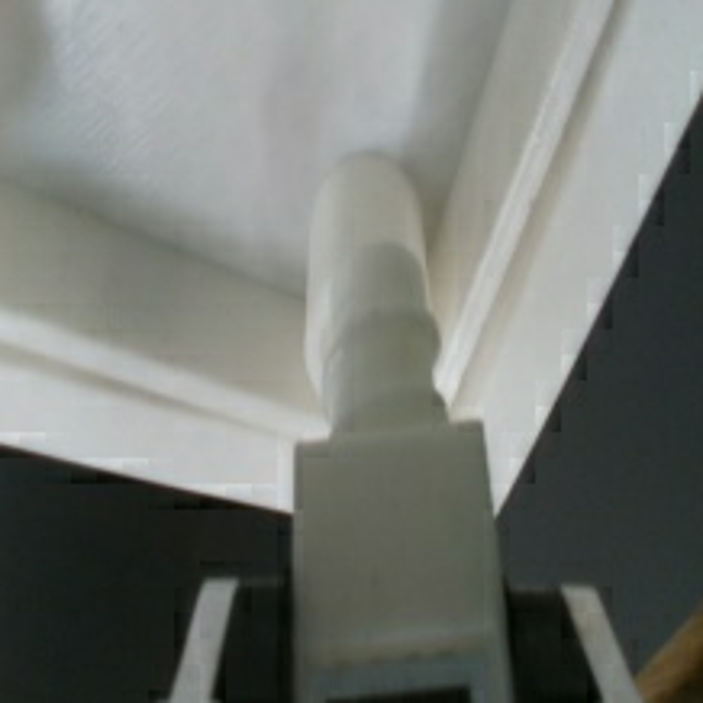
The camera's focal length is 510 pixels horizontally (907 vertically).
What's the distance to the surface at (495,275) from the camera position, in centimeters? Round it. 12 centimeters.
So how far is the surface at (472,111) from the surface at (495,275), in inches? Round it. 1 inch.
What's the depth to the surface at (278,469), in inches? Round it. 6 inches.
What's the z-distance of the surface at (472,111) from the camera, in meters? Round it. 0.13 meters.
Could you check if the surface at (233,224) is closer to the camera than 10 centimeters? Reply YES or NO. NO.
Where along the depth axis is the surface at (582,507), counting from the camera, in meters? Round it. 0.21 meters.
